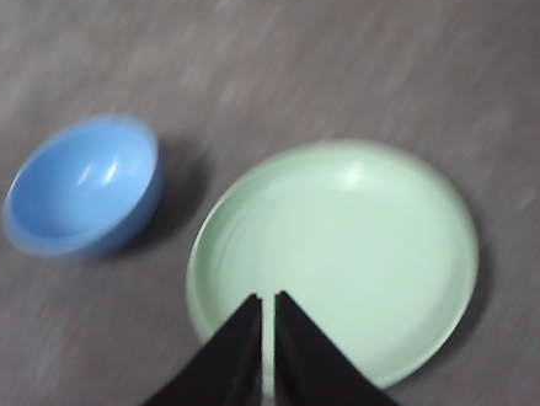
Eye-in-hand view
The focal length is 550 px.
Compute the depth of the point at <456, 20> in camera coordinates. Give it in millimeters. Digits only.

522

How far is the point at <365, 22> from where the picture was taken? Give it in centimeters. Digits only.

55.5

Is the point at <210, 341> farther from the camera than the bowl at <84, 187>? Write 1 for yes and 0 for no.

0

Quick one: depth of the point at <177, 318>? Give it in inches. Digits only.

16.5

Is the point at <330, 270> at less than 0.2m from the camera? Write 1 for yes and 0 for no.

0

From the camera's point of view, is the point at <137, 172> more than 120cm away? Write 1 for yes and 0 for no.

0

